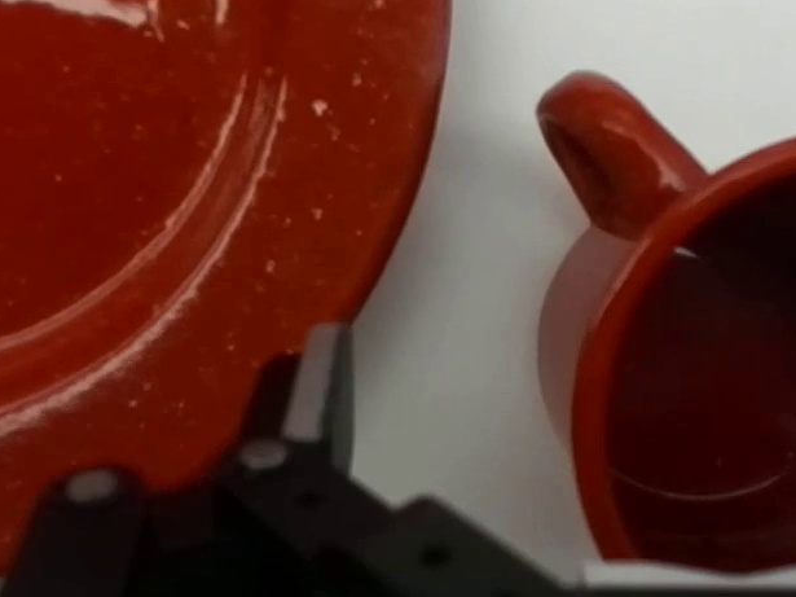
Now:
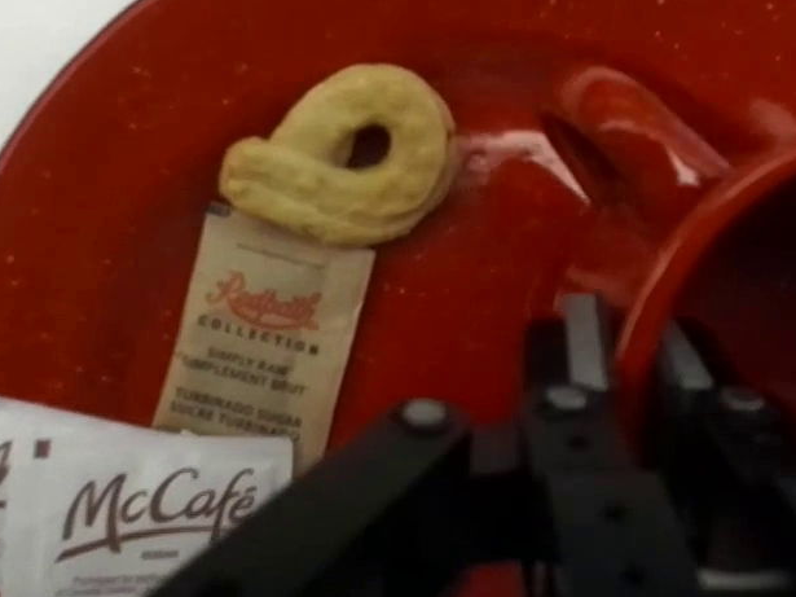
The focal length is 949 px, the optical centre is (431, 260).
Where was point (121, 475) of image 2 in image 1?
out of view
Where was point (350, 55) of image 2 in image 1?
out of view
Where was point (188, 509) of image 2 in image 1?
out of view
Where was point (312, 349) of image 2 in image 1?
out of view
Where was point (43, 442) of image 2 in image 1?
out of view
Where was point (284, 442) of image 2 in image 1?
out of view
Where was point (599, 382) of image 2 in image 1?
on the gripper
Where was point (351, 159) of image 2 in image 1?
out of view
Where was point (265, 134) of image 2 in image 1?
out of view
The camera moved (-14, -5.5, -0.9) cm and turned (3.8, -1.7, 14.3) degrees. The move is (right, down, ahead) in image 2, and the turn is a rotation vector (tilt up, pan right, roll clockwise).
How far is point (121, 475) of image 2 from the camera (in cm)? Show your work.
Match in image 1: out of view, so can't triangulate
Estimated depth ≈ 21.8 cm
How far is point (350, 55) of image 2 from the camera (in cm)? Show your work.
Match in image 1: out of view, so can't triangulate
Estimated depth ≈ 22.1 cm
